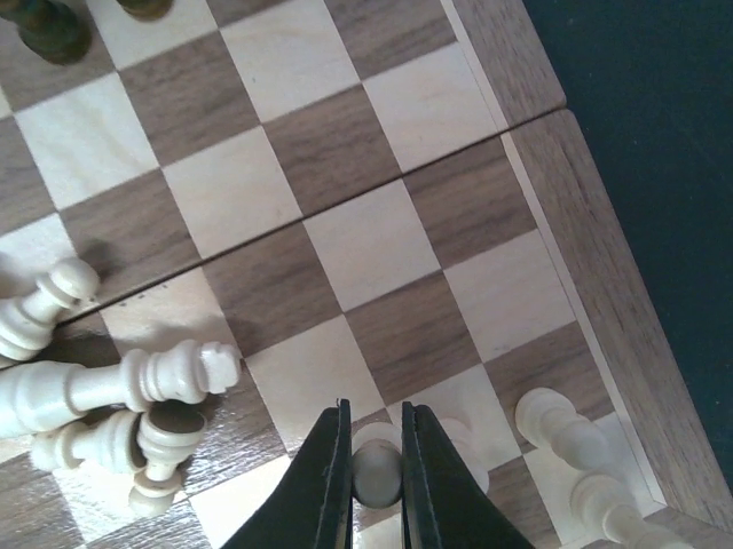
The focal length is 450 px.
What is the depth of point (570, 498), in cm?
13.0
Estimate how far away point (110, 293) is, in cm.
12.3
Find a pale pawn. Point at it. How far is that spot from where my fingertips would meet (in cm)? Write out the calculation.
Where the fingertips would meet: at (374, 431), depth ≈ 9.6 cm
Pale pawn: at (548, 420), depth ≈ 11.7 cm
Forward = object depth - fingertip depth = 11.7 - 9.6 = 2.1 cm
Right of the fingertips ≈ 4.6 cm
Down from the fingertips ≈ 0.5 cm
Straight-line distance = √(forward² + right² + down²) = √(2.1² + 4.6² + 0.5²) = 5.1 cm
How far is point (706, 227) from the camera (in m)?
0.158
